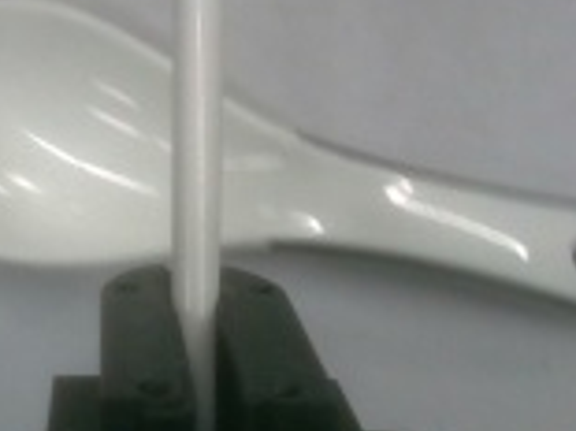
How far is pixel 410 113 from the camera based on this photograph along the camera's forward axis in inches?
5.91

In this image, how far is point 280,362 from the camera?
8.5cm

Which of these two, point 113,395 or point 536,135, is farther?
point 536,135

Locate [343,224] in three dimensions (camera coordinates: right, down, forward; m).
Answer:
(0.008, 0.002, 0.133)

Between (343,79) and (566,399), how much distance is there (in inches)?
2.64

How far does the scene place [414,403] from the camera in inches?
5.72

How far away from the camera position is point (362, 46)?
0.15 meters

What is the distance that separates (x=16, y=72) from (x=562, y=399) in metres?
0.11

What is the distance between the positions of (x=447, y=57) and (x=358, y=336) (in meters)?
0.05

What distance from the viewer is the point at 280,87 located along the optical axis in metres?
0.15

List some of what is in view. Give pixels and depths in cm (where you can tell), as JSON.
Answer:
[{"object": "white ceramic soup spoon", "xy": [72, 165], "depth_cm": 13.0}, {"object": "thin white chopstick", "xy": [195, 53]}]

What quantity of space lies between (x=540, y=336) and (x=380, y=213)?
3.8 centimetres

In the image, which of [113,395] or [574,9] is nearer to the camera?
[113,395]

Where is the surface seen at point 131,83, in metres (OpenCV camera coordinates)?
(-0.026, -0.022, 0.133)

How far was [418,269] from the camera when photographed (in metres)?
0.15

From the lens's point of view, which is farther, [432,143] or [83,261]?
[432,143]

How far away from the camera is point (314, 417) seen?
0.08 m

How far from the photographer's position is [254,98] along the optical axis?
14.7cm
